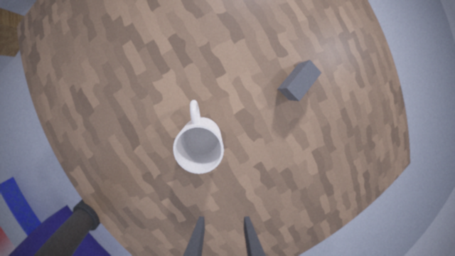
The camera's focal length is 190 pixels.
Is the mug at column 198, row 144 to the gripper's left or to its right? left
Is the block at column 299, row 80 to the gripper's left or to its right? right
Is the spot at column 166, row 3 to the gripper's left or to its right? left
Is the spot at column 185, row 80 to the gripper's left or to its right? left
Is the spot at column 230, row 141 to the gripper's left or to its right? right
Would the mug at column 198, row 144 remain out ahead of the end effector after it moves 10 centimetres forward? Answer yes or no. yes
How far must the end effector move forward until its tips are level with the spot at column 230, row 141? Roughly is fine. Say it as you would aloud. twenty-eight centimetres
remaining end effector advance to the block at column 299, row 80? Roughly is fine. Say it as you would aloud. twenty-three centimetres
